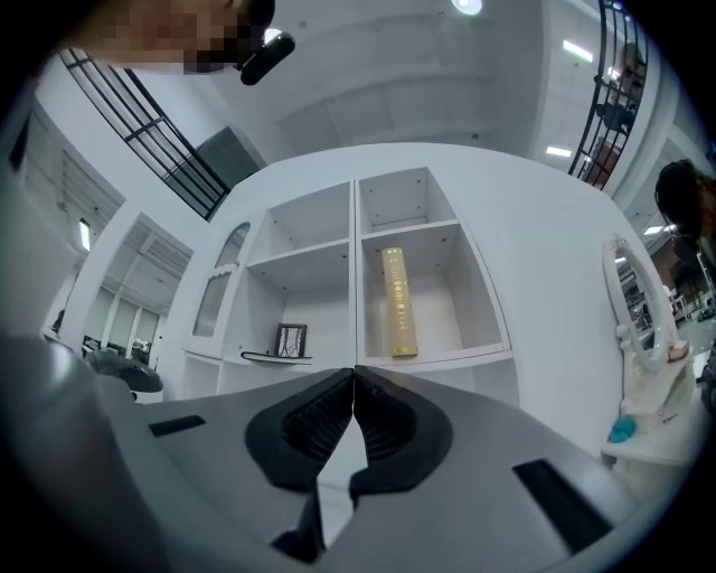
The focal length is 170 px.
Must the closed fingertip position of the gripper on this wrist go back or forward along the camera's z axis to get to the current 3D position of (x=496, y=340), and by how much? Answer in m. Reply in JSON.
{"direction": "forward", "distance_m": 0.149}

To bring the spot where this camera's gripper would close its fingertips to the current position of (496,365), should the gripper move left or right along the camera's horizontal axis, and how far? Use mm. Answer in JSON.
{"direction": "right", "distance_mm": 300}

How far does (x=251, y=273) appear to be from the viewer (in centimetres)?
54.6

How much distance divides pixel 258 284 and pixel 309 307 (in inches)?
8.34

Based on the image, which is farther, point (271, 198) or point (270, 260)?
point (271, 198)

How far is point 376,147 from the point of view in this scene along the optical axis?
127.2cm

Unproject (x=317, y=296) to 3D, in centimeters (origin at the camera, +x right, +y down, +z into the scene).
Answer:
(-16.1, 5.0, 67.5)

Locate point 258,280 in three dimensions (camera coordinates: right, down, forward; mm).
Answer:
(-363, -13, 576)

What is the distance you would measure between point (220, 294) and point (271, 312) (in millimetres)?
198

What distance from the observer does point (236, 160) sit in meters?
2.891

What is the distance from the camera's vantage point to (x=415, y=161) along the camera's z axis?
0.974 m

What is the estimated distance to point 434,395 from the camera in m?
0.062

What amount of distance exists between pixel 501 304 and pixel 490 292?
0.032 meters

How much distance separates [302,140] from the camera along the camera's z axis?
117.86 inches

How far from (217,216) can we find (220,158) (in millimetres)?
2669

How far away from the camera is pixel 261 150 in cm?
263.8

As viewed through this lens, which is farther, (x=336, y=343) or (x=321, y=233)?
(x=321, y=233)

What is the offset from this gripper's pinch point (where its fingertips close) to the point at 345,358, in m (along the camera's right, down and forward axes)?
(-0.032, 0.197, 0.429)

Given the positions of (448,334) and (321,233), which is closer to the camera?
(448,334)

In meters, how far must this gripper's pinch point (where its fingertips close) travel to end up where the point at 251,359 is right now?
0.299

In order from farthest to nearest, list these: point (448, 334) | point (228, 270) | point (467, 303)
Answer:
point (228, 270), point (448, 334), point (467, 303)

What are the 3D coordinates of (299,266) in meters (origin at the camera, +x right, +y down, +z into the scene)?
(-0.190, -0.056, 0.541)

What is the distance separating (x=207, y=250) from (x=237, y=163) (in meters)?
3.281

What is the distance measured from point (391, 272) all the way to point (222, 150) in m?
4.872

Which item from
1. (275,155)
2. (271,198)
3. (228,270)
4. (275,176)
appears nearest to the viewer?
(228,270)

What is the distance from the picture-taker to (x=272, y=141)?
2.787 meters

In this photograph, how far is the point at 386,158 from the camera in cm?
109.8
